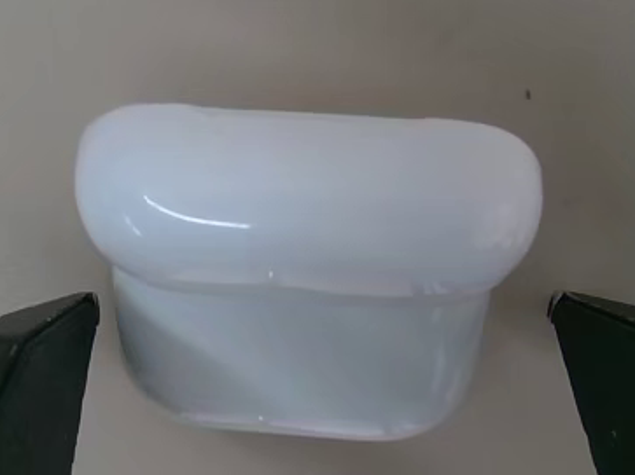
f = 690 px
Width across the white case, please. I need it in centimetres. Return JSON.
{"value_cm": 4.4}
